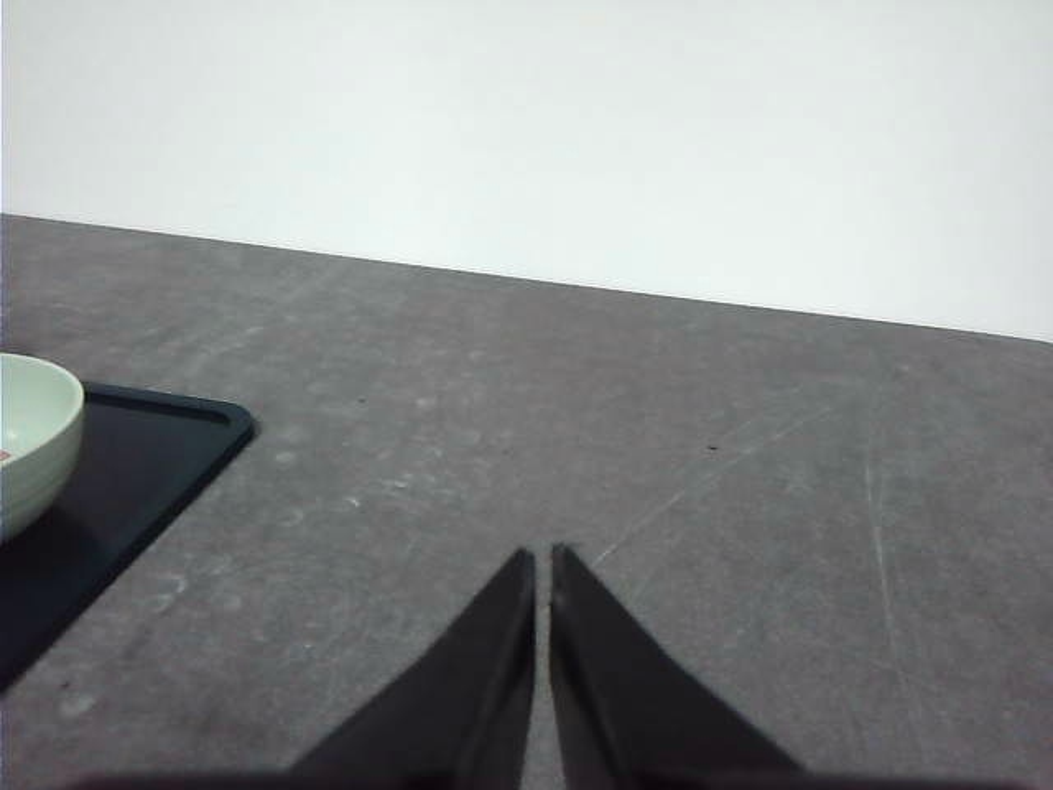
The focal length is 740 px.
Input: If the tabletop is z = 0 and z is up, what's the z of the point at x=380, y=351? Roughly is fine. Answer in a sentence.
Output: Measured up from the tabletop, the point at x=380, y=351 is at 0 mm.
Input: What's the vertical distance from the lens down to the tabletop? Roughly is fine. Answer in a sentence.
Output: The camera is 229 mm above the tabletop.
